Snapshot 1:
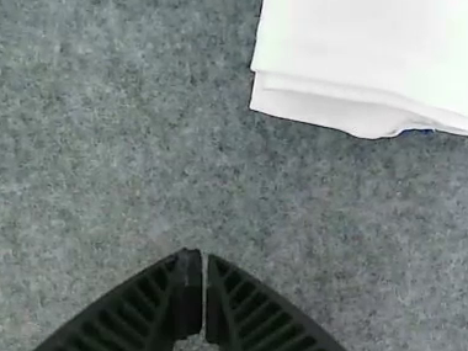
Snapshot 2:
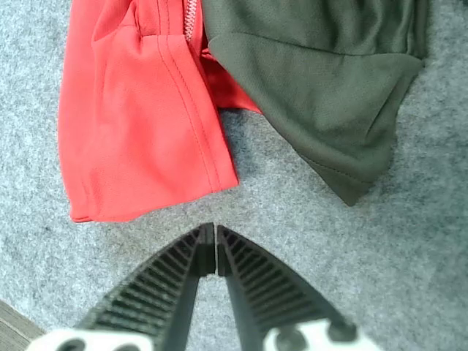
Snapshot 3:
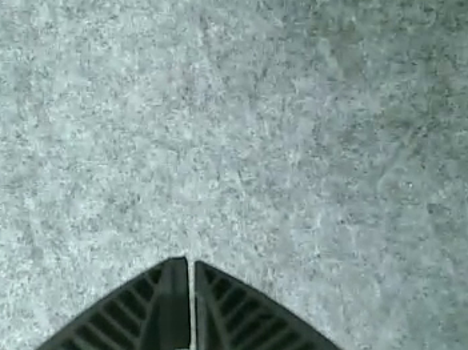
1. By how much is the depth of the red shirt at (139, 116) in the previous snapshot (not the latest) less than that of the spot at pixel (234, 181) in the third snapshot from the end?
4.9 centimeters.
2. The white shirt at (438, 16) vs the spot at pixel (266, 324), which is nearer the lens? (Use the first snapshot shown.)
The spot at pixel (266, 324).
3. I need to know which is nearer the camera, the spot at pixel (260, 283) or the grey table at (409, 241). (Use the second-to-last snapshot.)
The spot at pixel (260, 283).
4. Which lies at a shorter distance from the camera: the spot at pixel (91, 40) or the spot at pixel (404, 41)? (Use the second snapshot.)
The spot at pixel (404, 41).
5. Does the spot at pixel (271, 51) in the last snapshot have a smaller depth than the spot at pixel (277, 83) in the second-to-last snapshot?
Nope.
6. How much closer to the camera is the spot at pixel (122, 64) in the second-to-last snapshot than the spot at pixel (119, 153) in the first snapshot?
5.2 centimeters.
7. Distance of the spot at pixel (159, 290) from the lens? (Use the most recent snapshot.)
12.1 centimeters.
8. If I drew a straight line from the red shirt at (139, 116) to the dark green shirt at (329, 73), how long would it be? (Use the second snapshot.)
11.4 centimeters.
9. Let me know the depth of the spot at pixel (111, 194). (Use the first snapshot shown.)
25.0 centimeters.
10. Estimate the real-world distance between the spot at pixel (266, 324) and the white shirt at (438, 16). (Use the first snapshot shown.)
15.0 centimeters.
